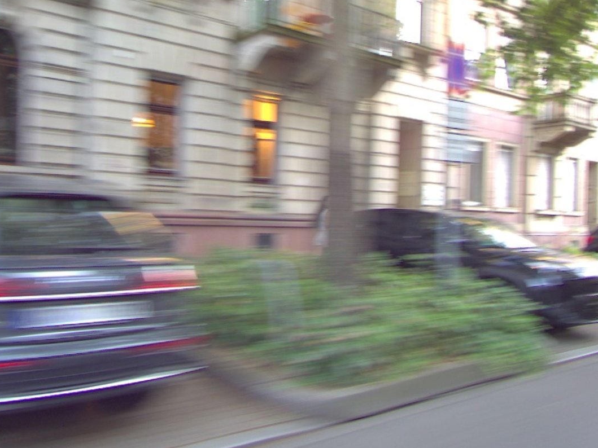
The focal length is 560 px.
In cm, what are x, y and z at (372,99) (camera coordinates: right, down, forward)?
(179, -302, 1441)

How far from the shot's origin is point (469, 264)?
798 centimetres

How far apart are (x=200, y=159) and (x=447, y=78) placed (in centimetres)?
573

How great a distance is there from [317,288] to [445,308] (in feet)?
4.36

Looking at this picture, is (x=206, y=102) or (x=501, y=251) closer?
(x=501, y=251)

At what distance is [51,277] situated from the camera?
2.89 meters

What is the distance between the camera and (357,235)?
5.54 m

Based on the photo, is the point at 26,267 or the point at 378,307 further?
the point at 378,307

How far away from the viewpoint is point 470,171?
18555 millimetres

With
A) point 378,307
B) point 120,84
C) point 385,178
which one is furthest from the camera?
point 385,178

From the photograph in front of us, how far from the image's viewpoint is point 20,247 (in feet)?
9.78

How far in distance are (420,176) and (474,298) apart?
9.96 metres

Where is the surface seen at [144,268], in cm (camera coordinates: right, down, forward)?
(-94, 27, 331)

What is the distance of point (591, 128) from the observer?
20318mm

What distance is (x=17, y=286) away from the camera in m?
2.78

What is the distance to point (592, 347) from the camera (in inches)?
288

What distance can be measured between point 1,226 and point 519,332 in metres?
5.31

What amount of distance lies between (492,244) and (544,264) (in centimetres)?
73

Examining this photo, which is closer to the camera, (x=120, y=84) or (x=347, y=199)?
(x=347, y=199)

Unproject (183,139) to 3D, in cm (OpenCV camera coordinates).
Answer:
(-226, -160, 1068)

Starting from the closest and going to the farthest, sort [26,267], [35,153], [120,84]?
[26,267] → [35,153] → [120,84]

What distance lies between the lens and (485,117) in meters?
18.1

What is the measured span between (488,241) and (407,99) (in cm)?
796
